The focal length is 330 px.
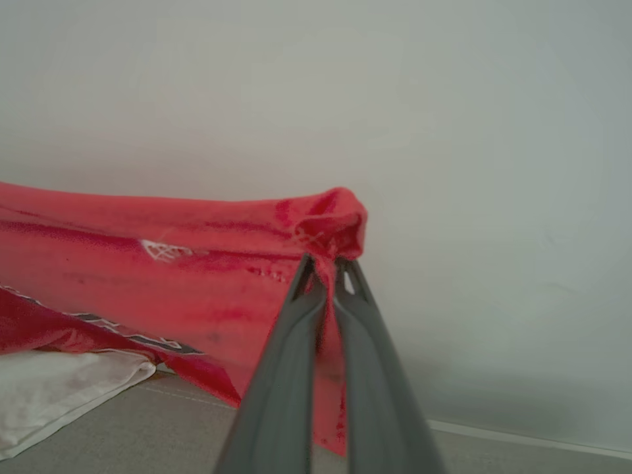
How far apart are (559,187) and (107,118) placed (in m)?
0.351

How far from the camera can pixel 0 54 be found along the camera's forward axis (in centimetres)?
23.5

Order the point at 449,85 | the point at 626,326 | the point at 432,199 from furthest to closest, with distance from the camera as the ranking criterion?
1. the point at 626,326
2. the point at 432,199
3. the point at 449,85

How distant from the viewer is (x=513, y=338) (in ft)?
1.087

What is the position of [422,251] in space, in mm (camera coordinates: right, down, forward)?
(95, 12, 281)

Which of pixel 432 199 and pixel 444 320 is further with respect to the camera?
pixel 444 320

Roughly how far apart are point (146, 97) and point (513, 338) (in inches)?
16.06

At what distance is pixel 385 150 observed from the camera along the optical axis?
0.233 meters

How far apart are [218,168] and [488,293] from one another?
27.0 cm

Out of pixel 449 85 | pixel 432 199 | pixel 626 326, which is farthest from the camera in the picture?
pixel 626 326

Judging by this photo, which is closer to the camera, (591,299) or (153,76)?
(153,76)

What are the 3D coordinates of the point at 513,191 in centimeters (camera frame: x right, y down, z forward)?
(14.9, -3.4, 23.6)

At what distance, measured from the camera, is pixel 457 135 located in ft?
0.718

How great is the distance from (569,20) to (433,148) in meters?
0.101

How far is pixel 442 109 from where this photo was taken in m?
0.210

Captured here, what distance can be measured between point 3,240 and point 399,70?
0.274 metres

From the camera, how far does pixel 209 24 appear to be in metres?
0.202

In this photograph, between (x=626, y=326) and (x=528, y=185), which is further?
(x=626, y=326)

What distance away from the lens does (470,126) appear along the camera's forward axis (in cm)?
21.3

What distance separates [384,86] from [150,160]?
19.8 centimetres

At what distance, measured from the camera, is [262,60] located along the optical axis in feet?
0.690

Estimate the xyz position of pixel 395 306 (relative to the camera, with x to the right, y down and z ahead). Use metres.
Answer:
(0.082, 0.071, 0.328)

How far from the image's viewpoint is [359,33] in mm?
192
